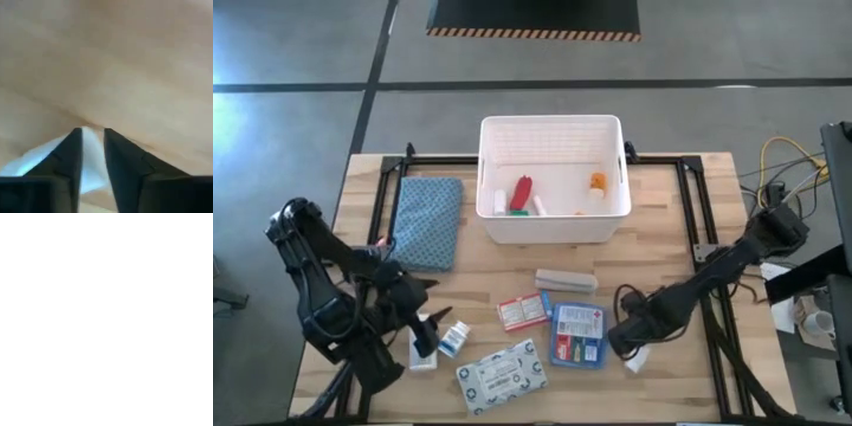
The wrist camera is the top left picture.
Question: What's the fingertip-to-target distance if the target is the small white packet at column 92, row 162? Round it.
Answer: 2 inches.

